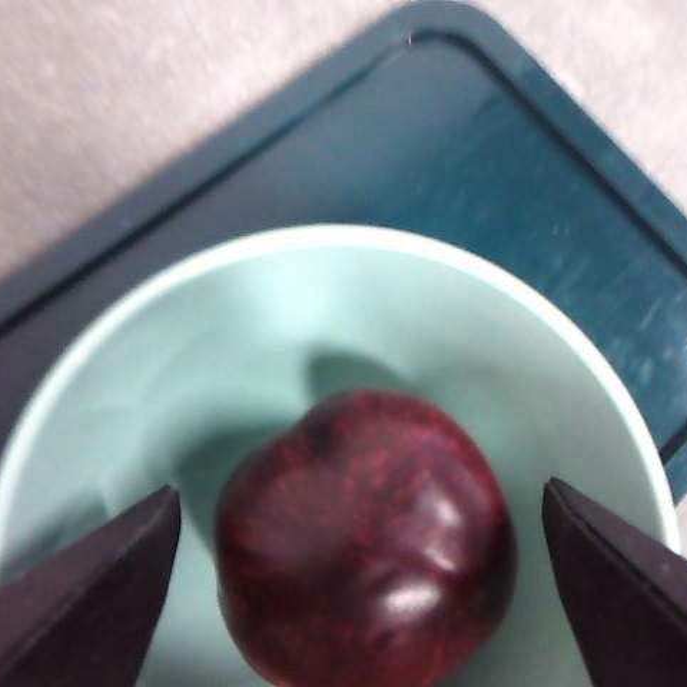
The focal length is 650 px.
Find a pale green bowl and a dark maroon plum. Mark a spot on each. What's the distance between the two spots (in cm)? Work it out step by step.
Pale green bowl: at (567, 388), depth: about 13.1 cm
Dark maroon plum: at (365, 538), depth: about 11.2 cm
Offset in the image plane: about 4.7 cm
Depth offset = 13.1 - 11.2 = 1.9 cm
Total distance = sqrt(offset in the image plane^2 + depth offset^2) = sqrt(4.7^2 + 1.9^2) = 5.1 cm
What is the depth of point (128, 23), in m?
0.197
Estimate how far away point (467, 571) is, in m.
0.114
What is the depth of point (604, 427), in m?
0.127
